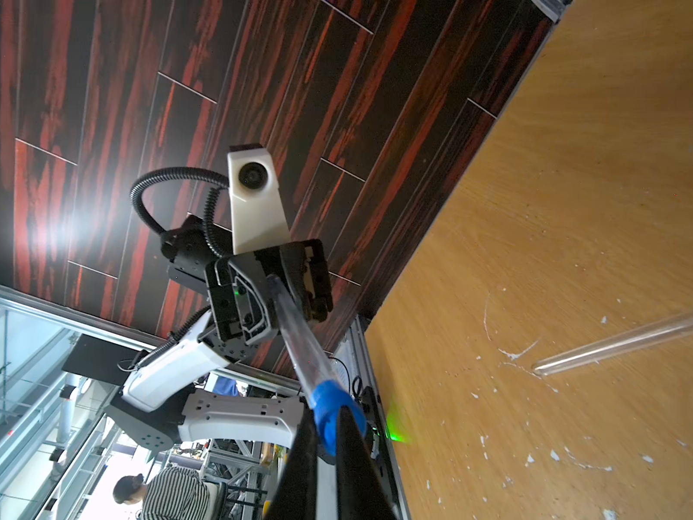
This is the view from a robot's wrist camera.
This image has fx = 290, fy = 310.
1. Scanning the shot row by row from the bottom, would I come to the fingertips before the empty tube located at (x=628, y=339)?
yes
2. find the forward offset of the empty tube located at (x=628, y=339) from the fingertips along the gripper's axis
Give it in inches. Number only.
5.5
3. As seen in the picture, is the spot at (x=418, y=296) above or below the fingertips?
above
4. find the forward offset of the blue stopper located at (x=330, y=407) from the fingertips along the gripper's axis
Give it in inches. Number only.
0.2
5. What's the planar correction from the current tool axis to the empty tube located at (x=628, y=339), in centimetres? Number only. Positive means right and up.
[+27.3, -8.9]
